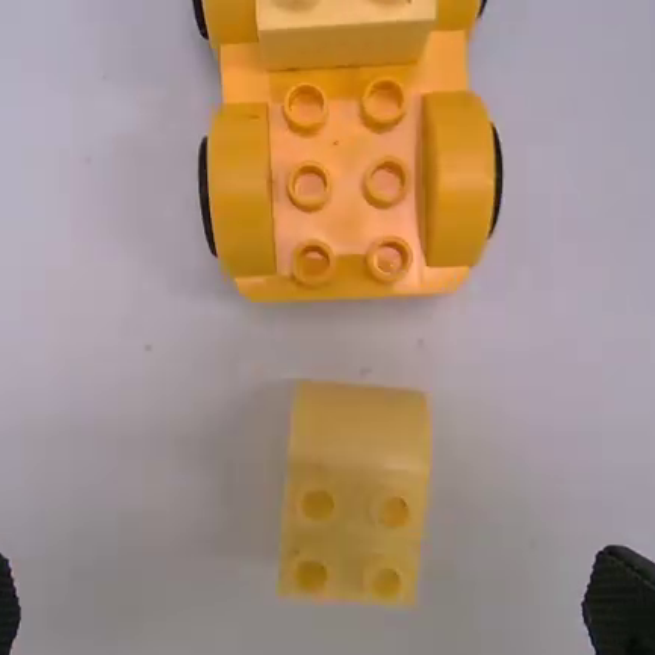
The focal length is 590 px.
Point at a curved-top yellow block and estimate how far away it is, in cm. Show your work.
Position in the image: (354, 490)
Opposite edges: (346, 599), (366, 386)
Size in pixels = √((366 - 346)² + (599 - 386)²) = 214 px
Real size ≈ 4.9 cm
Distance from the camera = focal length × real size / size in pixels = 590 × 4.9 / 214 = 13.5 cm
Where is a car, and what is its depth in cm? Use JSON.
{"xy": [348, 197], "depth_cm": 12.2}
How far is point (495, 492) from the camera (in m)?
0.152
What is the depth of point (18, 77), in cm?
14.3
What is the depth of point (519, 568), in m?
0.154
